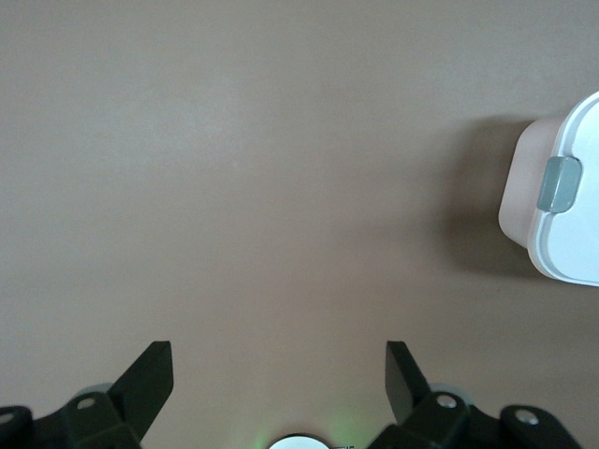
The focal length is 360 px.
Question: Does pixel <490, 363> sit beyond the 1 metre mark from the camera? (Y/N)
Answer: N.

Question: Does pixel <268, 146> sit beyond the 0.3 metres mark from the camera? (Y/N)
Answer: Y.

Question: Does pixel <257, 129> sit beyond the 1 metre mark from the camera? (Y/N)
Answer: N.

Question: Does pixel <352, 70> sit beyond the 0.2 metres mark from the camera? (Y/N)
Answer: Y.

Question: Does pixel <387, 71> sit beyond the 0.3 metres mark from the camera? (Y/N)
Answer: Y.

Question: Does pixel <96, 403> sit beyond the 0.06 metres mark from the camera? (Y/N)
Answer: Y.

